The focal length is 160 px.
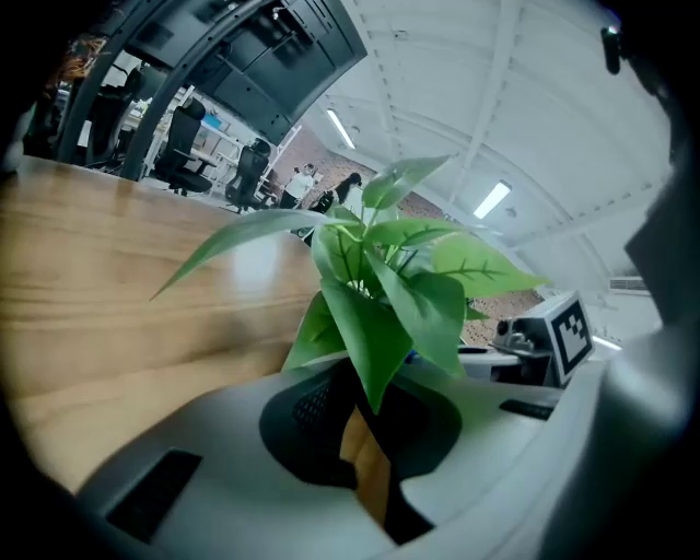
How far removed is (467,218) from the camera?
297.7 centimetres

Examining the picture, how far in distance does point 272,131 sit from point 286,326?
70.3cm

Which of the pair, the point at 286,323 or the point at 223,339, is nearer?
the point at 223,339

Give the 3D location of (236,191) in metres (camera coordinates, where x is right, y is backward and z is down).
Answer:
(-1.339, -1.594, -1.028)

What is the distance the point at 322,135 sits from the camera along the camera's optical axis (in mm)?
3111

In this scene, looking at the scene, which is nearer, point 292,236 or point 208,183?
point 292,236

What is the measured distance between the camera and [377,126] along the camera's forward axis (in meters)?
2.34

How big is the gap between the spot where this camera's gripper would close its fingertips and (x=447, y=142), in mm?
3137

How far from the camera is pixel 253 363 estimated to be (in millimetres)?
119

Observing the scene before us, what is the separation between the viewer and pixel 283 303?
0.22 meters

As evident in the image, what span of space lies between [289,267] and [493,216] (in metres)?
3.70

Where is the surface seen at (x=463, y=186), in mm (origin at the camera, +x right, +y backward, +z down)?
(2042, -2447, -1690)

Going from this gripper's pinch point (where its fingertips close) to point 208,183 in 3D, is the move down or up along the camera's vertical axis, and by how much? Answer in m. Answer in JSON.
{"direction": "up", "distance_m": 1.047}

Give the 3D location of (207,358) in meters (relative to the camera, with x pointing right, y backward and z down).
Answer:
(-0.107, -0.094, 0.059)

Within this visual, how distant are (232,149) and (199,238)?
3.04m

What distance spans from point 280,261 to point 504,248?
162.37 inches

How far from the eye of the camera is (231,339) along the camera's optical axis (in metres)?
0.12

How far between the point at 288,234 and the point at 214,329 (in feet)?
1.52

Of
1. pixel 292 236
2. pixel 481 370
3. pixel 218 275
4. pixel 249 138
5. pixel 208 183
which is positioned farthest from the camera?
pixel 249 138

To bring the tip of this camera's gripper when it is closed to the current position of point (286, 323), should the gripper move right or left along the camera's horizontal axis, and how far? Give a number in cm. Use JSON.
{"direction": "left", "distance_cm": 8.6}

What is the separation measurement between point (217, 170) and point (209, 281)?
2937 mm

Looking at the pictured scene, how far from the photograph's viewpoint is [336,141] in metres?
3.24

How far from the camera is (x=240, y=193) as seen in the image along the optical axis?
161.1 centimetres

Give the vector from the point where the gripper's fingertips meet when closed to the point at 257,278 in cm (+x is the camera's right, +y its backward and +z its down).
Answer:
(-14.4, -11.3, -5.5)

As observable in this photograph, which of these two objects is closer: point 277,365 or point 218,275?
point 277,365

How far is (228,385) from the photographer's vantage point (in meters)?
0.09

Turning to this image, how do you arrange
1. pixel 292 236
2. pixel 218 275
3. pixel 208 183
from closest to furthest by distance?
pixel 218 275 < pixel 292 236 < pixel 208 183
